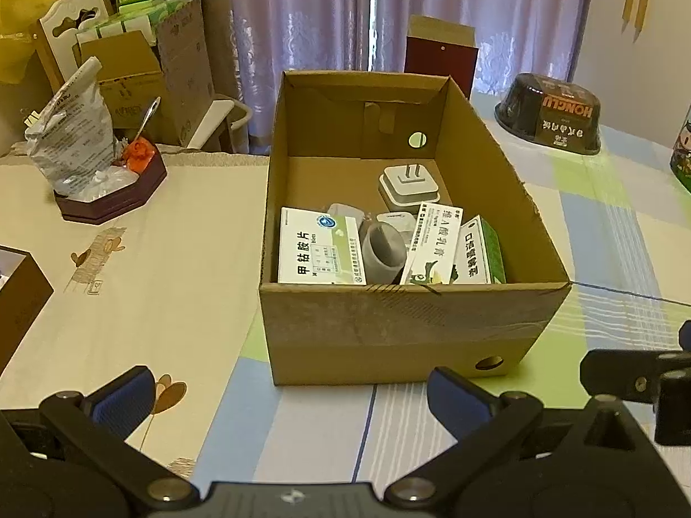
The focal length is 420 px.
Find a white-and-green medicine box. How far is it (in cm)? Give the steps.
Pixel: (435, 241)
Edges: (410, 242), (456, 251)
Apparent size = √((456 − 410)² + (251 − 242)²) = 47 px
Actual size ≈ 3.9 cm
Distance = focal length × actual size ÷ apparent size = 420 × 3.9 ÷ 47 = 34.9 cm
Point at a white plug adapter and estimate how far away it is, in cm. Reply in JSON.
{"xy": [410, 185], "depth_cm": 46.3}
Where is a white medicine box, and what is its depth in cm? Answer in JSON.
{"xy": [315, 253], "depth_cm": 34.6}
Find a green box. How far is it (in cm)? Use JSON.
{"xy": [483, 253], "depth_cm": 31.8}
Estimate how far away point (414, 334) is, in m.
0.275
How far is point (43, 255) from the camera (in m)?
0.860
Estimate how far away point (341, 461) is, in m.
0.294
